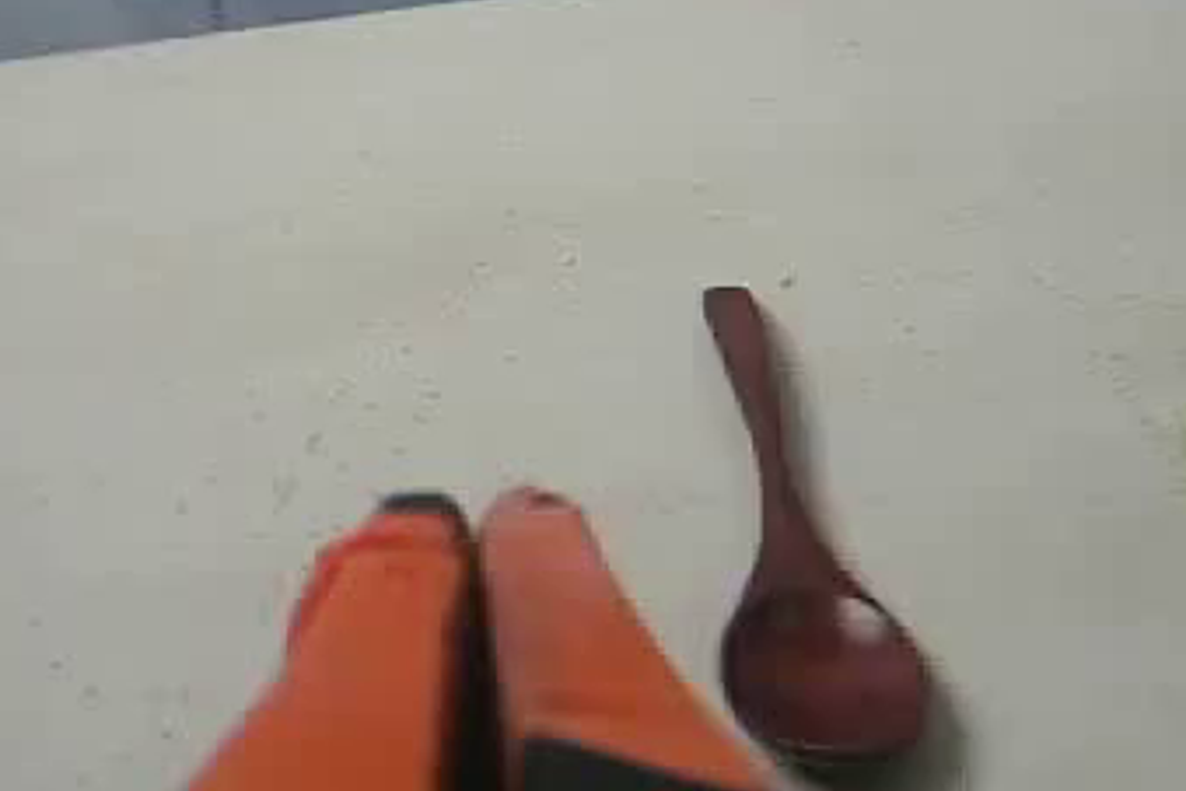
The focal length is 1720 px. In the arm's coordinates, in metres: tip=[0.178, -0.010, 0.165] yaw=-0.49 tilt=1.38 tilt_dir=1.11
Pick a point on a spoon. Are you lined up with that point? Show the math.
Spoon: pixel (799, 554)
Spot straight below the gripper: below the picture
Error right in the picture ≈ 0.045 m
Error up in the picture ≈ 0.195 m
Picture right, in the arm's axes = (cos(yaw), sin(yaw)) = (cos(-0.49), sin(-0.49)) = (0.882, -0.471)
Picture up, in the arm's axes = (-sin(yaw), cos(yaw)) = (0.471, 0.882)
Move = error right * picture right + error up * picture up = 0.045 * (0.882, -0.471) + 0.195 * (0.471, 0.882) = (0.132, 0.151) m
New position = tip + move = (0.178, -0.010) + (0.132, 0.151) = (0.310, 0.141) m
Length of the move = sqrt(0.132^2 + 0.151^2) = 0.201 m
Lined up (within 0.02 m)? 0.201 >= 0.02, so no
